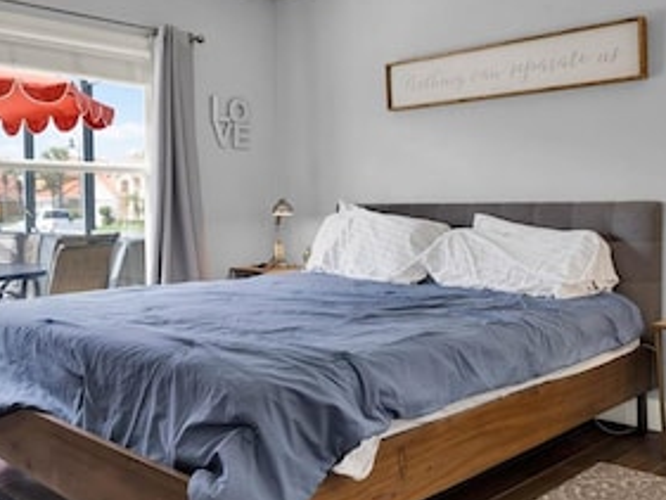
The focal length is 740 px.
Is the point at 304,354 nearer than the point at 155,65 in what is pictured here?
Yes

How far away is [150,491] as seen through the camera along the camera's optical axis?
6.49 feet

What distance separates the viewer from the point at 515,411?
8.29 feet

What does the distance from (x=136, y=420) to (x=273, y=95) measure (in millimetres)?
3588

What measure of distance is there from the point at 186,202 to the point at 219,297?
1.49 m

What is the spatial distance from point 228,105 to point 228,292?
6.39ft

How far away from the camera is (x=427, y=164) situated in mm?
4309

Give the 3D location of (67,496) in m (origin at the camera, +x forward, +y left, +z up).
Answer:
(2.40, 0.77, -0.73)

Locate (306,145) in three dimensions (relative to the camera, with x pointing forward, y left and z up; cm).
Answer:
(515, 16, 72)

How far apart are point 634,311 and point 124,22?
3325 millimetres

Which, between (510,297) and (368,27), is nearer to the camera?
(510,297)

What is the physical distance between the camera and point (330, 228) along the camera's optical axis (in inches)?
170

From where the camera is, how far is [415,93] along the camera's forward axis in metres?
4.29

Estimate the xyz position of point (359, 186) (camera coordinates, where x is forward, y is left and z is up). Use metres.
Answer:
(4.77, -0.18, 0.41)

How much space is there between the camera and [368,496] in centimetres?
205

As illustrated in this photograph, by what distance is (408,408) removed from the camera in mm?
2078

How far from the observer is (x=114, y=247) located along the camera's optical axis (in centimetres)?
472

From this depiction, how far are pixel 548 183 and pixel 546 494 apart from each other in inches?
64.8

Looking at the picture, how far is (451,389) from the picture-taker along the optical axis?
7.31ft

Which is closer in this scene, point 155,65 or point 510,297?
point 510,297

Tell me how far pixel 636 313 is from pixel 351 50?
8.29ft

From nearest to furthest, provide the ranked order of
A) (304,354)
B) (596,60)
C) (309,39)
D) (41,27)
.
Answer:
1. (304,354)
2. (596,60)
3. (41,27)
4. (309,39)

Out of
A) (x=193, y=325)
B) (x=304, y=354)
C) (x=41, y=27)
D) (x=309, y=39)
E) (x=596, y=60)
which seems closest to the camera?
(x=304, y=354)
